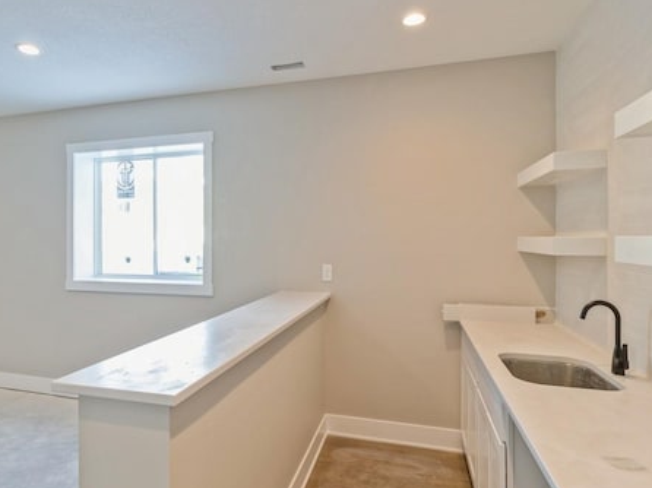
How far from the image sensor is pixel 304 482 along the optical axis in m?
2.57

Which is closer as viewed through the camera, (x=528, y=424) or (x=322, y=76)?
(x=528, y=424)

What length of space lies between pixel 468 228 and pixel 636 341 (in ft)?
4.28

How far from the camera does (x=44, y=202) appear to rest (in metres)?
3.79

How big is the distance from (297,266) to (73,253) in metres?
2.09

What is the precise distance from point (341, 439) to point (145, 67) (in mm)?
2996

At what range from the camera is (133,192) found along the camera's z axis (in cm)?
386

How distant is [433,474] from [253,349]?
179cm

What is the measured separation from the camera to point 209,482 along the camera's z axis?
1.37 m

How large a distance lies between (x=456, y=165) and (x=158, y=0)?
2.12 m

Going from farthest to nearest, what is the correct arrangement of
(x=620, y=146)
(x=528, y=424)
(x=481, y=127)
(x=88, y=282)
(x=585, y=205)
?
(x=88, y=282) → (x=481, y=127) → (x=585, y=205) → (x=620, y=146) → (x=528, y=424)

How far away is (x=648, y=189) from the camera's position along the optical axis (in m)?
1.93

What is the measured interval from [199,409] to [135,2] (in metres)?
2.00

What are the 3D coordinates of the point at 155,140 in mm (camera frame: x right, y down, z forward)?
(-1444, -869, 3566)

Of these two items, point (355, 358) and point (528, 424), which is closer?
point (528, 424)

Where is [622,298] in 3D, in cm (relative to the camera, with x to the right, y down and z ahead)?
(129, 25, 212)

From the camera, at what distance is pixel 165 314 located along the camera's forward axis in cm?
359

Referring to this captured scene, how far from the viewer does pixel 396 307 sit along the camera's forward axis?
323 cm

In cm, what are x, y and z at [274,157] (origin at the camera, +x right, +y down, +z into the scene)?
(-41, -67, 338)

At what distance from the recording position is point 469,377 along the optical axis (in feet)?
8.82

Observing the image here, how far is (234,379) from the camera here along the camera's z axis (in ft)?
5.24

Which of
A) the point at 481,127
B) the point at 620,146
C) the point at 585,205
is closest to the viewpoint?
the point at 620,146
